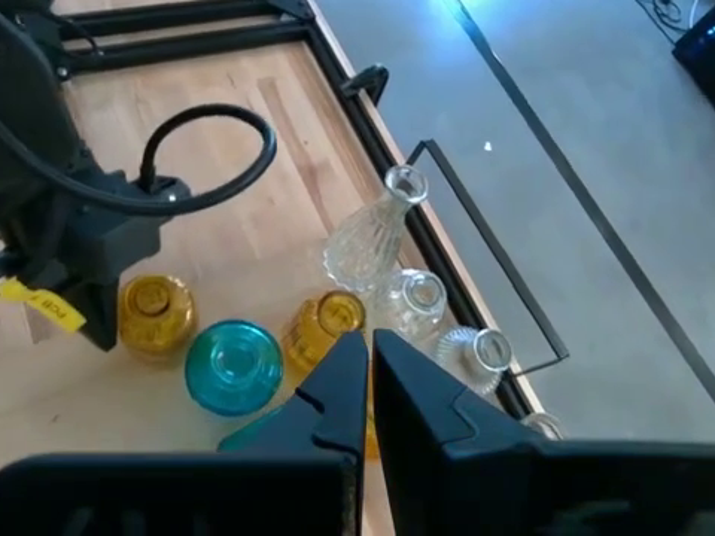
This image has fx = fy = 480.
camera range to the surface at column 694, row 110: 2.33 m
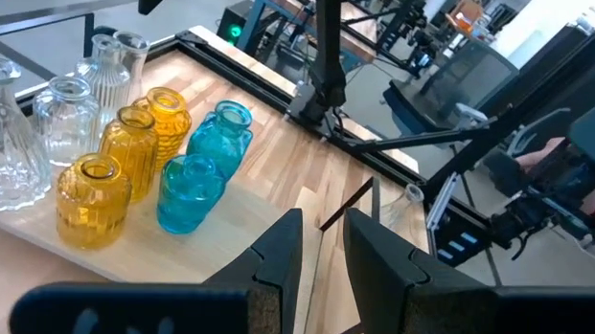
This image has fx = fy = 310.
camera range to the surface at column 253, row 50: 2.03 m
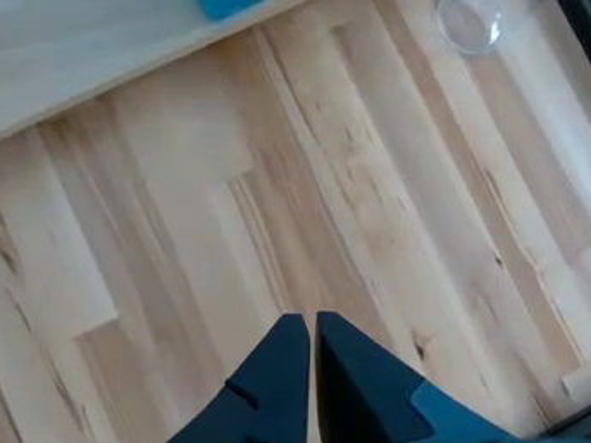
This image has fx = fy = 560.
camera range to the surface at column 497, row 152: 0.43 m
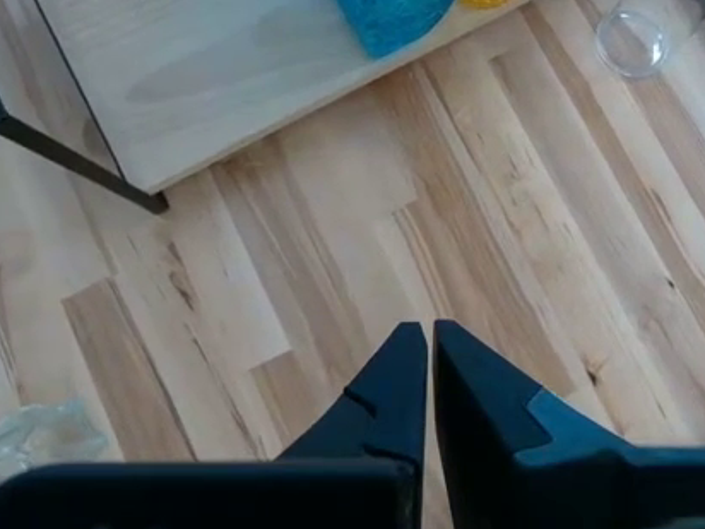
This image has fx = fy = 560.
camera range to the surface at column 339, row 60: 0.37 m
